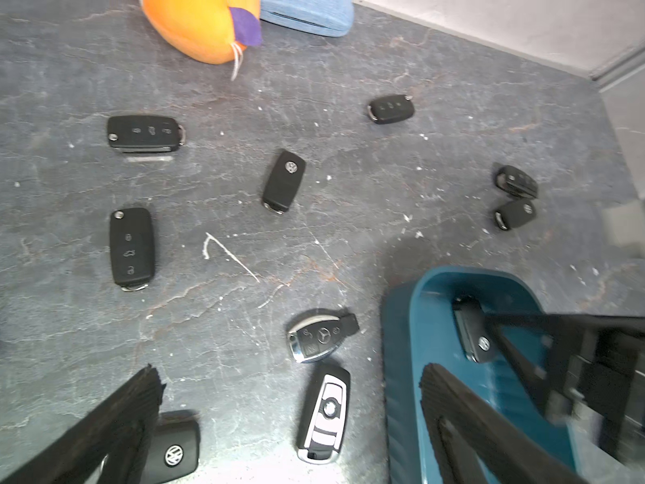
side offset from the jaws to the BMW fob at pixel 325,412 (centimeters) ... 3.1 to the right
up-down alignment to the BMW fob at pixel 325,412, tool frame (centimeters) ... 15.6 down
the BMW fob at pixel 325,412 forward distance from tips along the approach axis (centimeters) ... 8.5
